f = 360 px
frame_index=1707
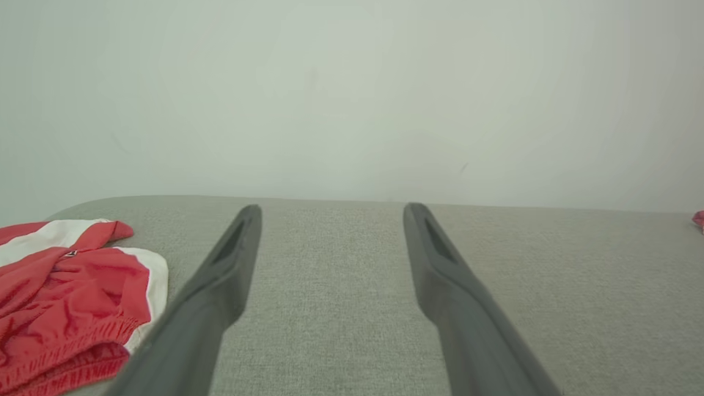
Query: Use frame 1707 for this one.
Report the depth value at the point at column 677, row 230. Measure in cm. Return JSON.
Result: {"estimate_cm": 46.4}
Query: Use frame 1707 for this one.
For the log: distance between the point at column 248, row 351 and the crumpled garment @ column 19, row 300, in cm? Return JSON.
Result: {"estimate_cm": 17.0}
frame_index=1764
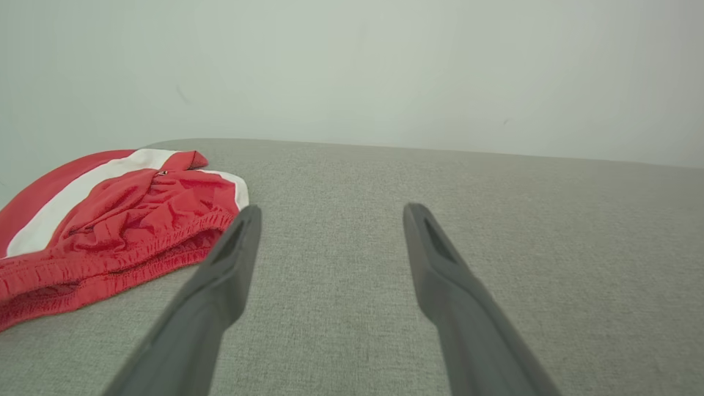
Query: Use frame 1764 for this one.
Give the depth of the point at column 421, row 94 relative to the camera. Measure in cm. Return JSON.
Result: {"estimate_cm": 62.4}
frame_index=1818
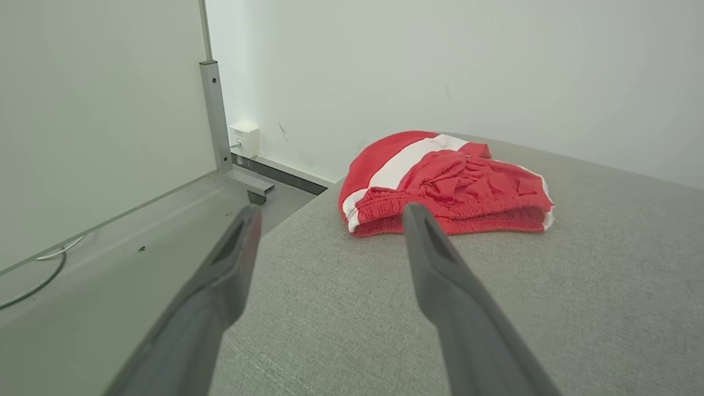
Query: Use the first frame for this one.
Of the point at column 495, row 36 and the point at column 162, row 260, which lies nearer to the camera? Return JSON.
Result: {"estimate": "point at column 162, row 260"}
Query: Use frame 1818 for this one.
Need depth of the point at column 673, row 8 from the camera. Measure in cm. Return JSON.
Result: {"estimate_cm": 53.5}
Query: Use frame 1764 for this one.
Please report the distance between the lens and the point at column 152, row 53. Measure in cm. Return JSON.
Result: {"estimate_cm": 58.5}
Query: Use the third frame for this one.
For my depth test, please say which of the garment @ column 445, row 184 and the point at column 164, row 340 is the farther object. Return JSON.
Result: {"estimate": "garment @ column 445, row 184"}
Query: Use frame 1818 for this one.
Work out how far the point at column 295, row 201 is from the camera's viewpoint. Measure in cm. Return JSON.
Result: {"estimate_cm": 103.0}
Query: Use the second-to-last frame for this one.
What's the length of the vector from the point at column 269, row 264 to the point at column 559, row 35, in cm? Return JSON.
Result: {"estimate_cm": 59.5}
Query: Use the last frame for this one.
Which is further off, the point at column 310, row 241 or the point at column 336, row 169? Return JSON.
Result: {"estimate": "point at column 336, row 169"}
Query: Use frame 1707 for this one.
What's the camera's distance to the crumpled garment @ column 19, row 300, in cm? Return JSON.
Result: {"estimate_cm": 22.9}
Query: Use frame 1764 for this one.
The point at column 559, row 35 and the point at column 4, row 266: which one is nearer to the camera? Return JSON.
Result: {"estimate": "point at column 4, row 266"}
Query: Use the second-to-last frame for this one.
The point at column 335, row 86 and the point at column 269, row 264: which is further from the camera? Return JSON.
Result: {"estimate": "point at column 335, row 86"}
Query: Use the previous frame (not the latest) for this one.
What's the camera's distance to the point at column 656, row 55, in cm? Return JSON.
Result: {"estimate_cm": 59.8}
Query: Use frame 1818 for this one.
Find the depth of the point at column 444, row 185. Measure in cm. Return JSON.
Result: {"estimate_cm": 37.5}
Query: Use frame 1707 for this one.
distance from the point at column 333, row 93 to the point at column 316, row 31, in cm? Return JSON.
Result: {"estimate_cm": 9.3}
